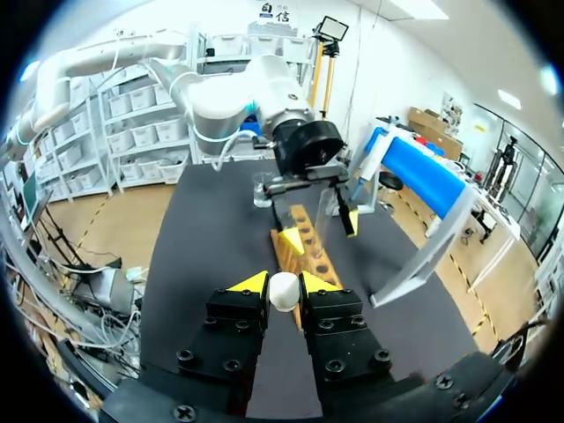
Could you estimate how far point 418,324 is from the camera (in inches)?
9.99

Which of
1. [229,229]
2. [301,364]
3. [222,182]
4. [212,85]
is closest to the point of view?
[301,364]

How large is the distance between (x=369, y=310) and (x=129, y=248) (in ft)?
5.750

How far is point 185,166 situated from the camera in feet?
2.306

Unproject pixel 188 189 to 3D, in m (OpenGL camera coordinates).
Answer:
(-0.334, 0.055, -0.572)

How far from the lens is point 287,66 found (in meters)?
0.309

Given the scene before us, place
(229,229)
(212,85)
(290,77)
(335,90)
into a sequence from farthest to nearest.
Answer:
(335,90), (229,229), (290,77), (212,85)

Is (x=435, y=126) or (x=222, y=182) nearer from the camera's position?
(x=222, y=182)

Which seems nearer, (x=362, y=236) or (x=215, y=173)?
(x=362, y=236)

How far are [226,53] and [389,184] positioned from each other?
2006mm

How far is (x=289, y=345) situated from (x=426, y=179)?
1.187 ft

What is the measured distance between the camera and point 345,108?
230.5 cm

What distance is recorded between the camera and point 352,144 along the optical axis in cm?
272.3

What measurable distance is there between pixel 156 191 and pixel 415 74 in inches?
171.76

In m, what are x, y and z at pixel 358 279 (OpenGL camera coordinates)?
(0.156, -0.159, -0.357)

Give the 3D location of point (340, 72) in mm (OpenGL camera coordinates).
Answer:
(734, 1790, -1953)

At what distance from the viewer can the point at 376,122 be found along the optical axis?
2.074m

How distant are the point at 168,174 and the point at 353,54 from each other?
279.3cm

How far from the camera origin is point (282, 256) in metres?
0.378

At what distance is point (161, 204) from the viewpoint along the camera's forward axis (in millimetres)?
1636

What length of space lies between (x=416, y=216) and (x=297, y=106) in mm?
2231

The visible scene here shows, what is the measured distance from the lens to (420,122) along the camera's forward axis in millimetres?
2317

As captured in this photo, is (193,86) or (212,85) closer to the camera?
(212,85)
